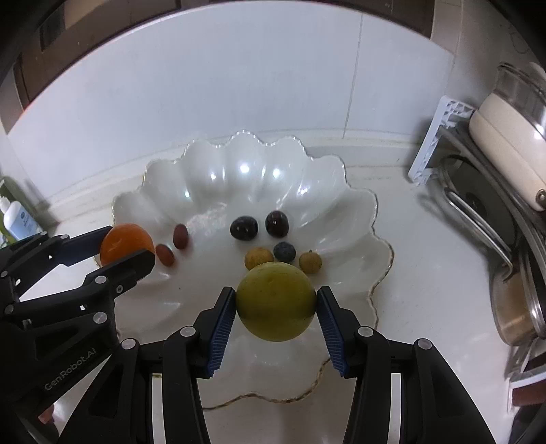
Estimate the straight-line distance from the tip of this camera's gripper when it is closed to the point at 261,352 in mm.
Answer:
69

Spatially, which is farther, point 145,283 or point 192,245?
point 192,245

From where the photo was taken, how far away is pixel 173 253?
0.222 metres

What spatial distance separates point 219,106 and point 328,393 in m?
0.337

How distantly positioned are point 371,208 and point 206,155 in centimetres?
20.5

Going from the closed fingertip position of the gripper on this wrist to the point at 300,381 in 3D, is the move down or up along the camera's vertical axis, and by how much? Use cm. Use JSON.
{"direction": "down", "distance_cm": 5.6}

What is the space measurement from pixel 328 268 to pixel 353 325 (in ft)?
0.389

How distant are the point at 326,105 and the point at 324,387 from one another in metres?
0.327

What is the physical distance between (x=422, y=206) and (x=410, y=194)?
28 millimetres

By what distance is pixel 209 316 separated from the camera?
89 millimetres

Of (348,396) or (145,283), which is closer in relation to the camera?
(348,396)

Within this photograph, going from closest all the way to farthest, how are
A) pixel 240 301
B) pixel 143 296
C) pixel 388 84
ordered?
pixel 240 301 < pixel 143 296 < pixel 388 84

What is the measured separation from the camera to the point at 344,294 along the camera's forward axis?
0.168m

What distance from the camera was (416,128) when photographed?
275 millimetres

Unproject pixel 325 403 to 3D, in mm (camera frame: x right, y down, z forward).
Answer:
(46, 155, 144)

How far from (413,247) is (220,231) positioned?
9.72 inches

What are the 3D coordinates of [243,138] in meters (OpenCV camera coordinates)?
(-0.042, -0.122, 0.247)

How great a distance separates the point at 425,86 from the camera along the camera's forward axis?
0.665ft

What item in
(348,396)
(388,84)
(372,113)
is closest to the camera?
(348,396)

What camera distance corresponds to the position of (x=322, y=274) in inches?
7.81

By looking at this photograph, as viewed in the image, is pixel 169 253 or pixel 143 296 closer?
pixel 143 296

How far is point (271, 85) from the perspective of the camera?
20.9cm

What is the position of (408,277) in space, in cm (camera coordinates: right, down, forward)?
(15.9, 5.1, 21.3)

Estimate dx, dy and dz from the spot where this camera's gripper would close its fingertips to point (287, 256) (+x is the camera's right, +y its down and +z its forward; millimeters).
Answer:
(10, -15, 79)

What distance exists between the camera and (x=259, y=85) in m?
0.207

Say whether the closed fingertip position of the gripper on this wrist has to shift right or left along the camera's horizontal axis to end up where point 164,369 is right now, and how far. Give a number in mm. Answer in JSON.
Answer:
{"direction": "left", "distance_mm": 39}

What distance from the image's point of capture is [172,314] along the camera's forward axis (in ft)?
0.596
